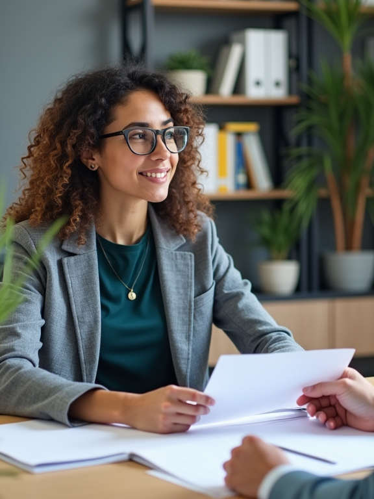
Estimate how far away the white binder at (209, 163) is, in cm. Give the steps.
Edge pixels: (208, 123), (207, 194)
Actual size ≈ 31.7 cm
Apparent size = √((208 - 207)² + (194 - 123)²) = 71 px
Focal length ≈ 850 px
Distance from the camera = focal length · actual size / apparent size = 850 · 31.7 / 71 = 379.5 cm
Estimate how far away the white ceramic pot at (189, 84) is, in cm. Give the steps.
Edge pixels: (168, 76), (207, 76)
Actual size ≈ 16.8 cm
Apparent size = 207 - 168 = 39 px
Distance from the camera = focal length · actual size / apparent size = 850 · 16.8 / 39 = 366.2 cm
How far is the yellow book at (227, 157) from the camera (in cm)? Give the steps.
Edge pixels: (226, 131), (225, 193)
Actual size ≈ 28.3 cm
Apparent size = √((226 - 225)² + (193 - 131)²) = 62 px
Distance from the camera = focal length · actual size / apparent size = 850 · 28.3 / 62 = 388.0 cm
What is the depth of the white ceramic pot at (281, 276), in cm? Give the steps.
Edge pixels: (258, 275), (299, 275)
Actual size ≈ 18.8 cm
Apparent size = 299 - 258 = 41 px
Distance from the camera = focal length · actual size / apparent size = 850 · 18.8 / 41 = 389.8 cm
